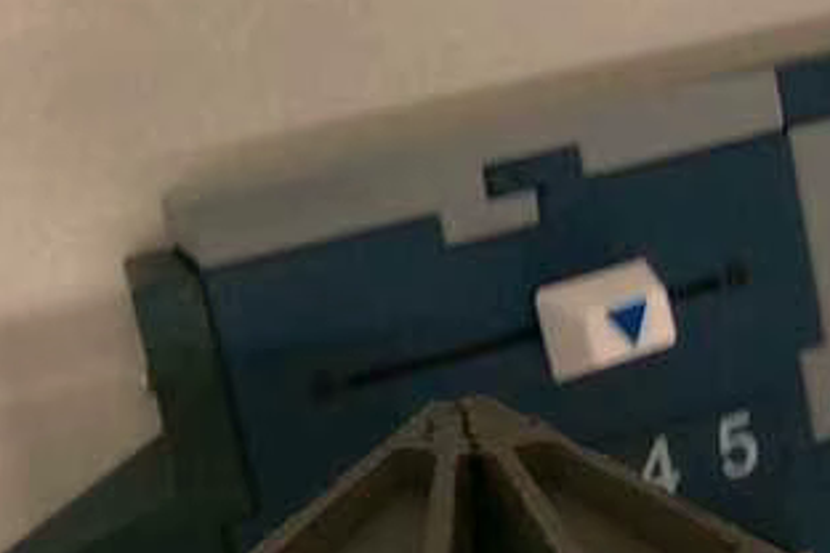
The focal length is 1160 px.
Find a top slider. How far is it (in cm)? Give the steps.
Position in the image: (605, 320)
Opposite edges: (543, 337), (668, 299)
Span in pixels = √((668 - 543)² + (337 - 299)²) = 131 px
Physical span ≈ 2.0 cm
Distance from the camera = focal length · physical span / span in pixels = 1160 · 2.0 / 131 = 17.7 cm
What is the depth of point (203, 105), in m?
0.25
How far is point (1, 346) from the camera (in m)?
0.24
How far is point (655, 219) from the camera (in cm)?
18.5
